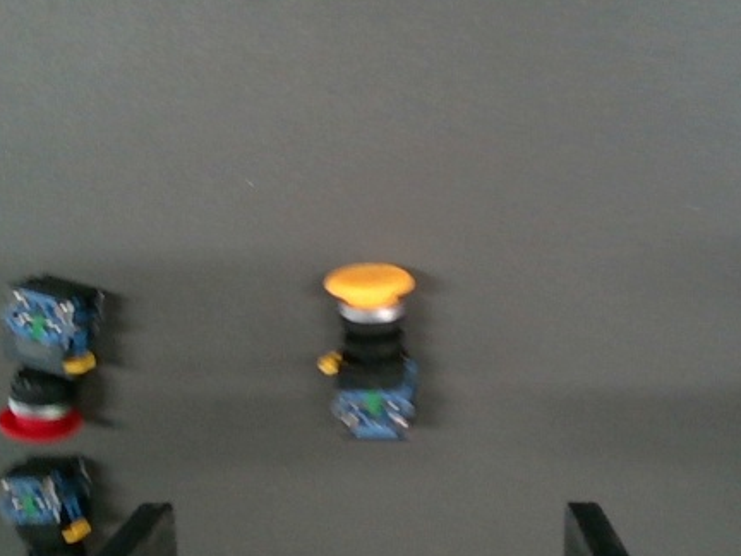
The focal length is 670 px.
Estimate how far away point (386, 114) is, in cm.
30.2
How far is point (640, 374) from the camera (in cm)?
32.2
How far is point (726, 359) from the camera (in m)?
0.315
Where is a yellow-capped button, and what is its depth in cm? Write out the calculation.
Position in the image: (359, 285)
Opposite edges: (325, 285), (414, 285)
Size in pixels = 414 - 325 = 89 px
True size ~ 4.1 cm
Depth = focal length * true size / size in pixels = 670 * 4.1 / 89 = 30.9 cm
